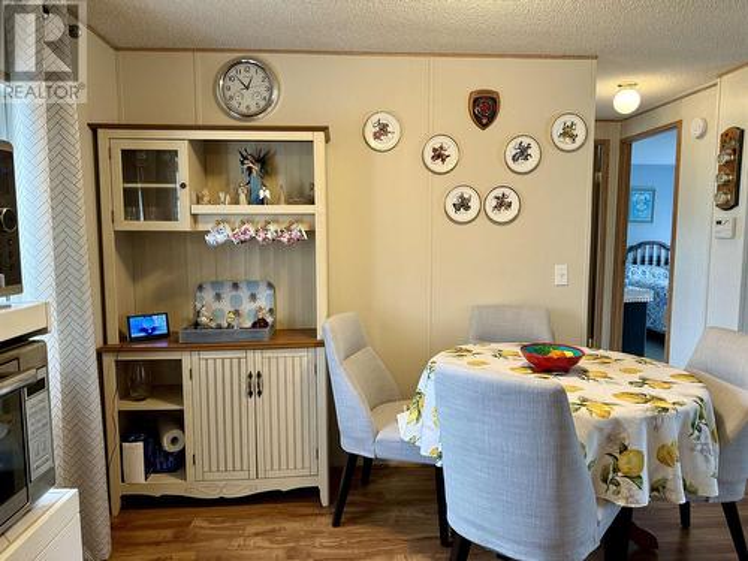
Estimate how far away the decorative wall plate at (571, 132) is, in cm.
290.4
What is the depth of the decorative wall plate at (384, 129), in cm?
285.2
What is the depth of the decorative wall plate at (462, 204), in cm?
292.2
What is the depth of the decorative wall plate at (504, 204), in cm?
293.4
